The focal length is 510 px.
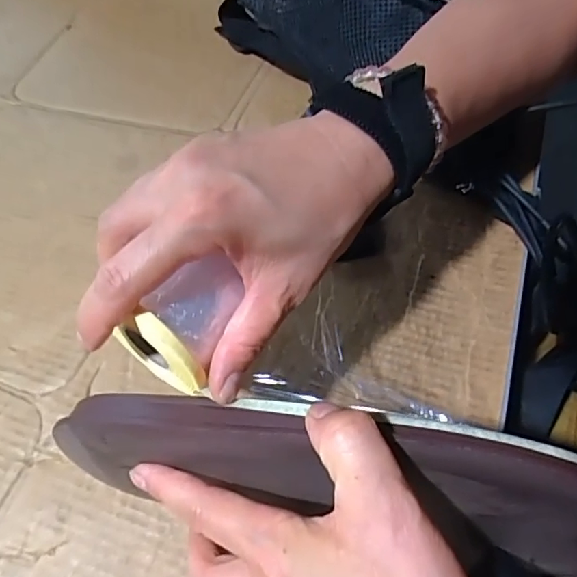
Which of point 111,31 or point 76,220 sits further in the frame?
point 111,31

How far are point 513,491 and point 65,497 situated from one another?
24.0cm

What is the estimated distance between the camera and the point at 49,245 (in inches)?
15.50

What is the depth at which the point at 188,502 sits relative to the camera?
0.751ft

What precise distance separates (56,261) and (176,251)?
229mm

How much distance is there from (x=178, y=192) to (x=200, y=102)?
0.935 feet

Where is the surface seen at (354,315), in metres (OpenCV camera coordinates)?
(0.045, 0.017, 0.344)

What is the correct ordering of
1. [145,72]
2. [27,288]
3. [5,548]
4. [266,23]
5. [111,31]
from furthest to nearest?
[111,31]
[145,72]
[266,23]
[27,288]
[5,548]

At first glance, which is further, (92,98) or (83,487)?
(92,98)

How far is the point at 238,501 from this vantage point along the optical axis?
0.719 ft

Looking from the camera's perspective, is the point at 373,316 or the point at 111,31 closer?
the point at 373,316

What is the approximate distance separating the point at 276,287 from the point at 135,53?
1.352 feet

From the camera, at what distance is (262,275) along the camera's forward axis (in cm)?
21.9

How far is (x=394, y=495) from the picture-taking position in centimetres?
17.6

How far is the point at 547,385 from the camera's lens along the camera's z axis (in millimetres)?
343

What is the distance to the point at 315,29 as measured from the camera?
1.330 feet

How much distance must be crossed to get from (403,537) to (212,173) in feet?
0.477

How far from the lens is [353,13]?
1.219ft

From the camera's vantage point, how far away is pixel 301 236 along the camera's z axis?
21.1 cm

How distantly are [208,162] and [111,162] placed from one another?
10.39 inches

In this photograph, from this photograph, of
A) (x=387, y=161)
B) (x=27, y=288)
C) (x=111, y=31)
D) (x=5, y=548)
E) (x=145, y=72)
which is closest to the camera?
(x=387, y=161)

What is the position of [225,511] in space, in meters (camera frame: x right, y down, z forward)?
(-0.026, 0.091, 0.218)

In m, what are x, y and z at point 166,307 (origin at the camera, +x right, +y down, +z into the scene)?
(-0.051, 0.007, 0.218)
